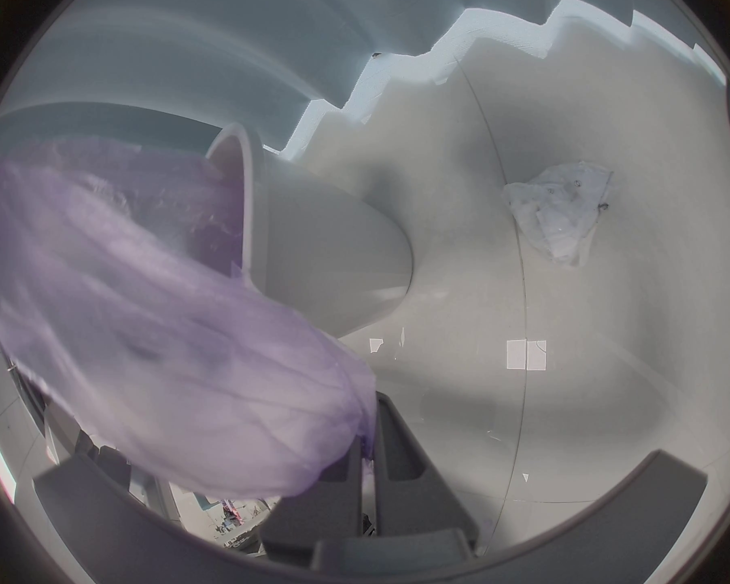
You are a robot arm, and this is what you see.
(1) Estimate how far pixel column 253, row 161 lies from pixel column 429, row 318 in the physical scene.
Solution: Roughly 26.6 centimeters
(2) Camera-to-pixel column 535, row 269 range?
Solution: Roughly 19.7 centimeters
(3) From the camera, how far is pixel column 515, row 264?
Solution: Roughly 21.2 centimeters
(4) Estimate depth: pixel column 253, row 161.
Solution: Roughly 9.2 centimeters
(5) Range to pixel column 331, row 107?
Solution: Roughly 37.1 centimeters
